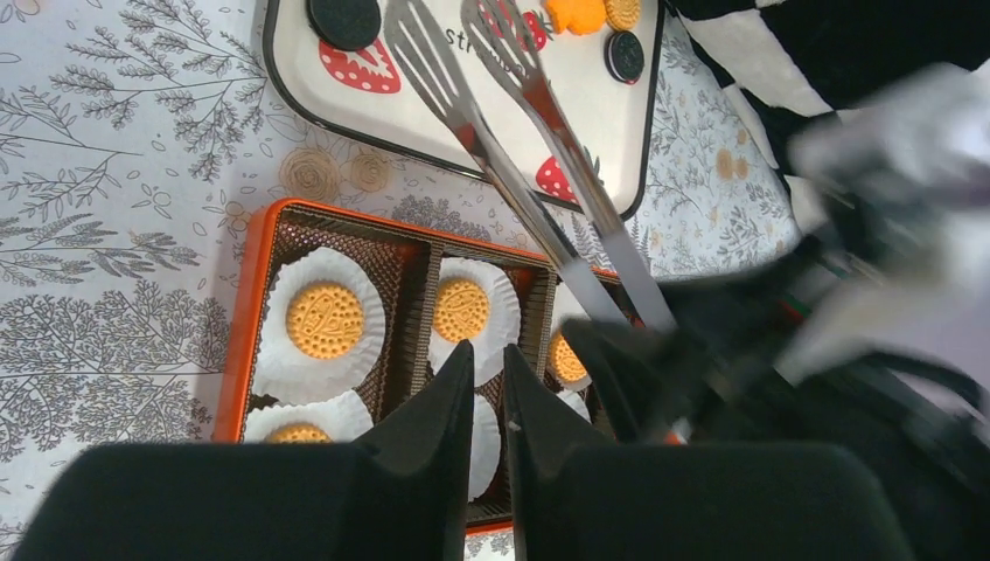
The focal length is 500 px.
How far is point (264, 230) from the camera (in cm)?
25.8
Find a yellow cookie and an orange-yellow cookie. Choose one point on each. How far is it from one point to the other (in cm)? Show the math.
Yellow cookie: pixel (304, 429), depth ~ 31.7 cm
Orange-yellow cookie: pixel (325, 318), depth ~ 32.1 cm
Gap across the image ~ 7.1 cm
Depth gap = 32.1 - 31.7 = 0.4 cm
Straight-line distance = sqrt(gap across the image**2 + depth gap**2) = sqrt(7.1**2 + 0.4**2) = 7.1 cm
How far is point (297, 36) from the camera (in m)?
0.314
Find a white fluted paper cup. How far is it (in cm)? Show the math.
Pixel: (300, 379)
Edges: (306, 402), (342, 253)
Span in the image = sqrt((342 - 306)**2 + (402 - 253)**2) = 153 px
Actual span ~ 9.7 cm
Distance = focal length * actual span / span in the image = 500 * 9.7 / 153 = 31.7 cm
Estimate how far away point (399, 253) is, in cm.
34.9
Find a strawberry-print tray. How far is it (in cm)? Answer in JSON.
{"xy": [344, 88], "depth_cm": 33.3}
